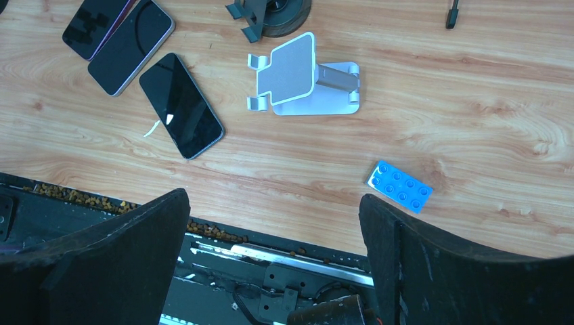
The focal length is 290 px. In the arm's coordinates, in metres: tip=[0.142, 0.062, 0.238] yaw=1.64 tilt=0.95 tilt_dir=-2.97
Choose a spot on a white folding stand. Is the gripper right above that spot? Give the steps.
White folding stand: at (309, 88)
Going straight down, the gripper lands at: (308, 185)
Gap right in the image ≈ 0.011 m
Gap up in the image ≈ 0.096 m
Image right, in the arm's axes = (cos(yaw), sin(yaw)) = (cos(1.64), sin(1.64)) = (-0.069, 0.998)
Image up, in the arm's axes = (-sin(yaw), cos(yaw)) = (-0.998, -0.069)
Move = gap right × image right + gap up × image up = 0.011 × (-0.069, 0.998) + 0.096 × (-0.998, -0.069) = (-0.097, 0.004) m
Goal = tip + move = (0.142, 0.062) + (-0.097, 0.004) = (0.045, 0.066) m
Length of the move = √((-0.097)² + 0.004²) = 0.097 m
Lined up (within 0.02 m)? 0.097 ≥ 0.02, so no
